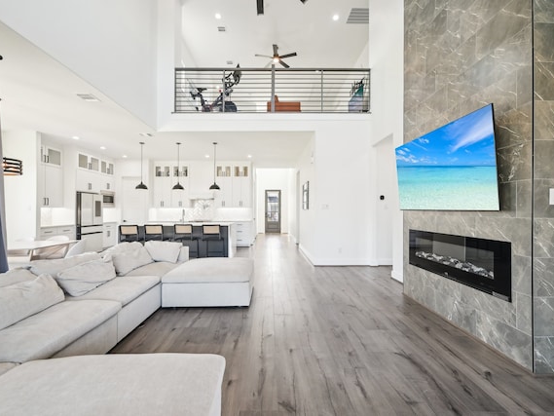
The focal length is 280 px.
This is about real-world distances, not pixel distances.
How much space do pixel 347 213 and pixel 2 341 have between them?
5212mm

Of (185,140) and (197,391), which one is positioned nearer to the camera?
(197,391)

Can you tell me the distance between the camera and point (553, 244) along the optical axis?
2016 mm

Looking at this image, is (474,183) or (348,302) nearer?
(474,183)

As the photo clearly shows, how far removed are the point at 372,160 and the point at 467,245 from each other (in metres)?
3.29

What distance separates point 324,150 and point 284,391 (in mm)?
4678

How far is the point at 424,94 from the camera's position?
340cm

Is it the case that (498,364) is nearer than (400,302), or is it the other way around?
(498,364)

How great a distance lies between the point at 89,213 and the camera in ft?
23.8

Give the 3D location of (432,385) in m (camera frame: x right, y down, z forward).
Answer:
(1.05, 1.20, 1.88)

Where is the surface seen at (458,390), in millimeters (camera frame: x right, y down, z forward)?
(1188, 1197, 1839)

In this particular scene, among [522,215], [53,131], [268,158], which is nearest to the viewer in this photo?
[522,215]

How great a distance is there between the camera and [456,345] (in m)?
2.44

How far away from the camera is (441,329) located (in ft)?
9.02

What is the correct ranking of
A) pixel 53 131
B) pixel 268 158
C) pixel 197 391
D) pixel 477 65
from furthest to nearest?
pixel 268 158 > pixel 53 131 > pixel 477 65 > pixel 197 391

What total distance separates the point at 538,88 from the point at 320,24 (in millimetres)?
5754

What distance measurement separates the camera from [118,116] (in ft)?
15.5

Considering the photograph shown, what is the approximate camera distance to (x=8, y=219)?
5550 millimetres

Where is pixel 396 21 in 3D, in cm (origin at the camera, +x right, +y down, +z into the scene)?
(188, -293, 438)

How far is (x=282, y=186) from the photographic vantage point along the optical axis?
46.7 feet

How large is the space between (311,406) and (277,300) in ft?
6.27

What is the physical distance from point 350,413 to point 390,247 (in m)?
4.63

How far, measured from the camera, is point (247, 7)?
19.5 ft
